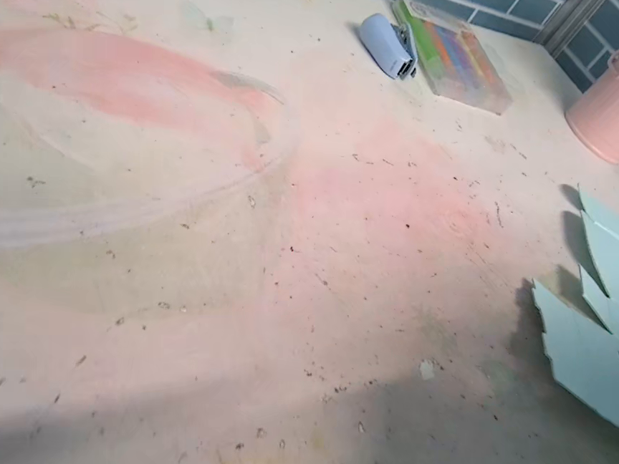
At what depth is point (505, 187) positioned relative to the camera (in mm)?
447

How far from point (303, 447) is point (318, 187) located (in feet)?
0.543

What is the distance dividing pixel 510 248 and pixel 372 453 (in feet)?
0.747

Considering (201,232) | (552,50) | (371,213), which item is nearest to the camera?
(201,232)

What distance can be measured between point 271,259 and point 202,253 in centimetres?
4.0

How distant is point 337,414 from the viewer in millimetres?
230

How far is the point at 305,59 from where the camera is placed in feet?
1.386

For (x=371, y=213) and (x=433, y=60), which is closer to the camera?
(x=371, y=213)

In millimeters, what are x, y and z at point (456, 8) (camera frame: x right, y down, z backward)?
(205, -289, -706)

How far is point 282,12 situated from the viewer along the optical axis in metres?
0.453

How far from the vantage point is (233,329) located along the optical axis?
0.233 meters

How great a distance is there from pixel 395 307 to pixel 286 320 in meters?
0.076

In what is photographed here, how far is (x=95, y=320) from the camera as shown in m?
0.206

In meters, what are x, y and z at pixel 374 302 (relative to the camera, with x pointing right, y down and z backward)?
(0.038, 0.041, -0.287)

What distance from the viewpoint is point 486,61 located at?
560mm

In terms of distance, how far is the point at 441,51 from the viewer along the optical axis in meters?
0.523

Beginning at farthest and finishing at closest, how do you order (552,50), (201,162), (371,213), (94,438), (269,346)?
(552,50) > (371,213) > (201,162) > (269,346) > (94,438)

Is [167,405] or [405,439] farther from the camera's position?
[405,439]

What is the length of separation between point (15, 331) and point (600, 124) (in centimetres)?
64.0

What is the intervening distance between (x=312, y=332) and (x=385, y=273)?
7.6 cm

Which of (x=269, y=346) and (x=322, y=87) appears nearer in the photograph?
(x=269, y=346)

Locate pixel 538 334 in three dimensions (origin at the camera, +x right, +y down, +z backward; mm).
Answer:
(162, 70, -339)

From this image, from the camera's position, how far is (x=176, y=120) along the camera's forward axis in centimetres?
30.6
